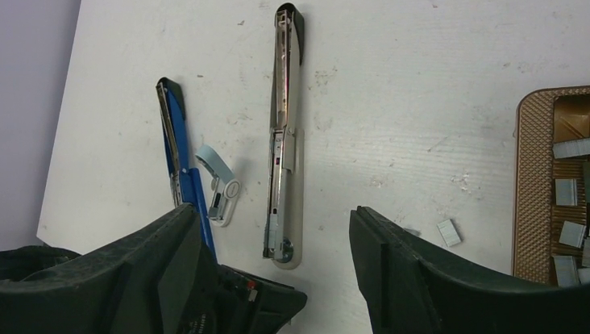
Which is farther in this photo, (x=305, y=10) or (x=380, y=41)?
(x=305, y=10)

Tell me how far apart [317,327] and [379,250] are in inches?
11.14

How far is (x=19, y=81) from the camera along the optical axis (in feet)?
2.082

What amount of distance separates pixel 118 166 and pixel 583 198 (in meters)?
0.587

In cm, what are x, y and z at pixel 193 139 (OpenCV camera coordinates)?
(-14.1, -3.7, 47.9)

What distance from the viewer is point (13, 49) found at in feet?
2.026

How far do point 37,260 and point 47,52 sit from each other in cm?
63.2

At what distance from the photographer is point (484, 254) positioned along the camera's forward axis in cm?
28.9

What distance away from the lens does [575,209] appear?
0.843 ft

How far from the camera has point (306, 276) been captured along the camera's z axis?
37.0cm

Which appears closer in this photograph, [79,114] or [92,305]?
[92,305]

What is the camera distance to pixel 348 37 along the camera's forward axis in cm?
37.2

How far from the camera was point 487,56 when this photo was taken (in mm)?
303

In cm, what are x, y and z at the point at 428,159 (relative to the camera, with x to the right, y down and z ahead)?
(12.0, -0.7, 31.9)

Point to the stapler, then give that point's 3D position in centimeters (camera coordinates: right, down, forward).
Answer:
(281, 135), at (-1.5, -3.3, 37.5)

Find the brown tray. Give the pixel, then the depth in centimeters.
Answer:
(529, 184), 23.8 centimeters

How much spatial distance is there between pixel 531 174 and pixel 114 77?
0.618 metres

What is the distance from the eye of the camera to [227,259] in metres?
0.426

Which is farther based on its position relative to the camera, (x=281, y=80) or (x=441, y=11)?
(x=281, y=80)
